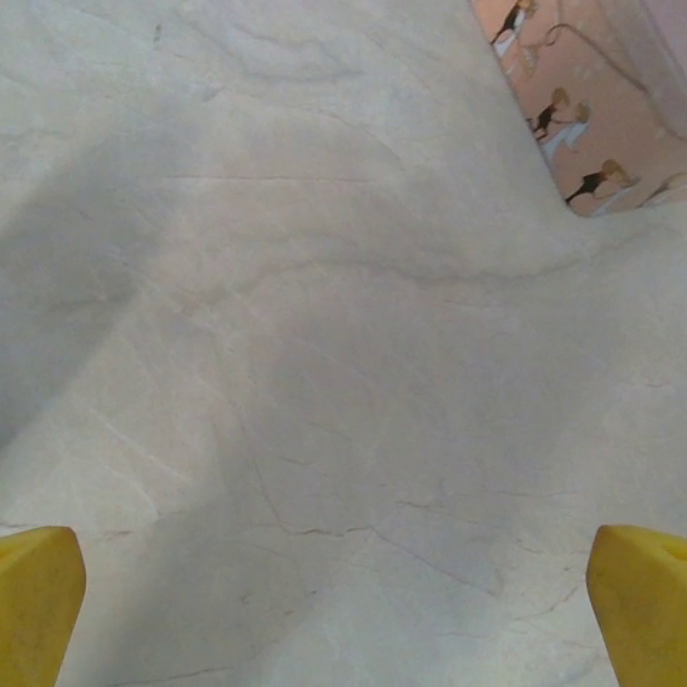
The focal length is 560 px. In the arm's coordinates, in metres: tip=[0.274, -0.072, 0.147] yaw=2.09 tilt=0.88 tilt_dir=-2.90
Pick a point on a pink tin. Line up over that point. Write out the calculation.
Pink tin: pixel (656, 100)
Going straight down, the gripper lands at: (225, 567)
Error right in the image ≈ 0.169 m
Error up in the image ≈ 0.193 m
Image right, in the arm's axes = (cos(yaw), sin(yaw)) = (cos(2.09), sin(2.09)) = (-0.496, 0.868)
Image up, in the arm's axes = (-sin(yaw), cos(yaw)) = (-0.868, -0.496)
Move = error right · image right + error up · image up = 0.169 · (-0.496, 0.868) + 0.193 · (-0.868, -0.496) = (-0.251, 0.051) m
New position = tip + move = (0.274, -0.072) + (-0.251, 0.051) = (0.023, -0.021) m
Distance to move = √((-0.251)² + 0.051²) = 0.256 m
Lined up before moving (within 0.02 m)? 0.256 ≥ 0.02, so no
